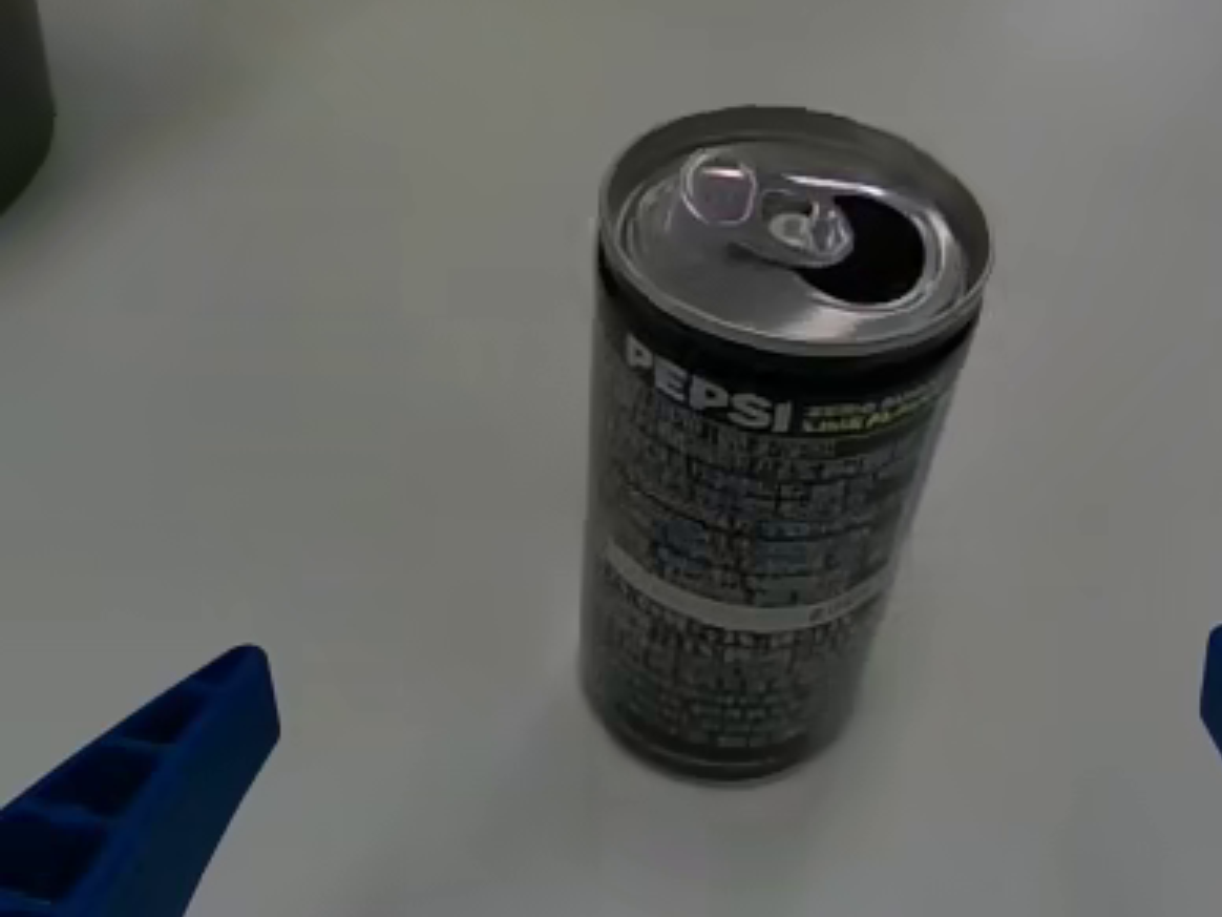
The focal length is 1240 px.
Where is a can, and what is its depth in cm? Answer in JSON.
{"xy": [779, 357], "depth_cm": 14.8}
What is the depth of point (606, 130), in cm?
36.2
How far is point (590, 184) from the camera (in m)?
0.340
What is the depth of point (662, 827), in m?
0.206
